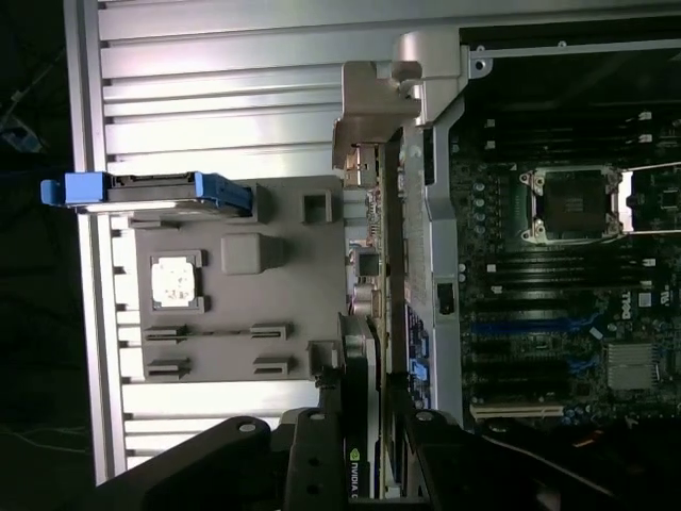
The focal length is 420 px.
1. is the spot at pixel column 37, row 67 nearer to camera compared to the spot at pixel column 179, row 82
no
2. How far into the scene is the grey moulded fixture plate near column 234, row 298, counting from the camera? Roughly is fine.
around 17 in
3. Estimate how far the motherboard near column 553, row 266 lies from the grey moulded fixture plate near column 234, row 298 in the physical scene. Roughly is fine.
around 13 in
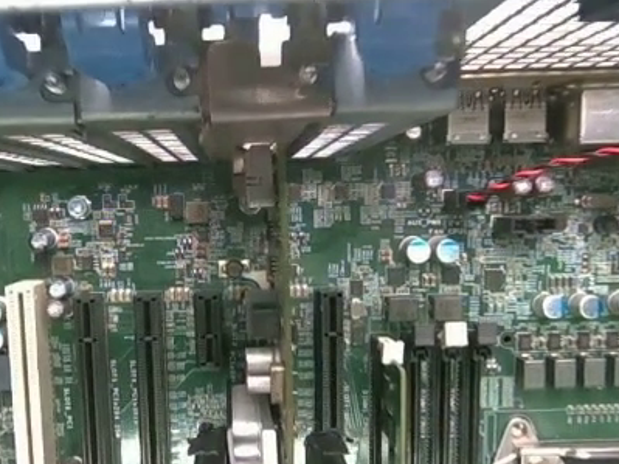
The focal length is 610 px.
4. is the green motherboard near column 174, row 235 nearer to camera compared to the spot at pixel column 165, row 109
no
5. How far into the scene is the spot at pixel column 50, row 289, counting from the camera? Roughly is fine.
around 8 in
6. Estimate how far the spot at pixel column 126, row 287 lies from the green motherboard near column 174, row 235 in the physical scene. Roughly is fine.
around 1 in
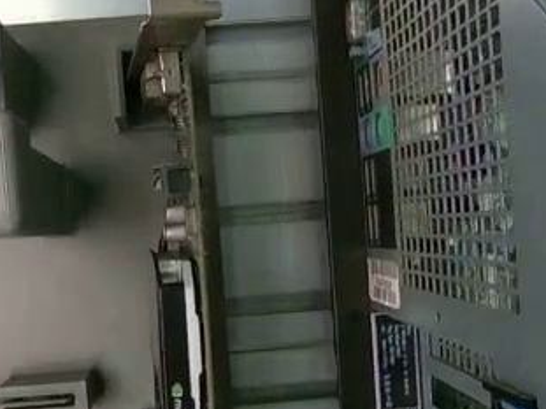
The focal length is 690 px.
7. is the gpu near column 186, row 343 nearer to camera compared to the spot at pixel column 480, row 0
no
8. How far into the scene is the spot at pixel column 290, row 60, counting from the camera? Roughly is fine.
around 12 in
9. Estimate how far the spot at pixel column 480, row 0 lies from the gpu near column 186, row 343 in the physical scene. Roughly is fine.
around 5 in
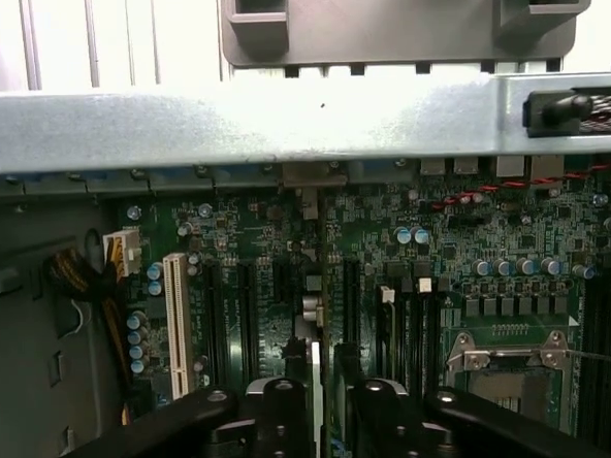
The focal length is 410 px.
10. How far into the scene is the spot at pixel column 248, row 283, counting from the camera? Roughly is fine.
around 9 in
11. Estimate how far the spot at pixel column 234, row 69 lies from the green motherboard near column 267, row 288 in the physical scene. Roughly is fine.
around 5 in
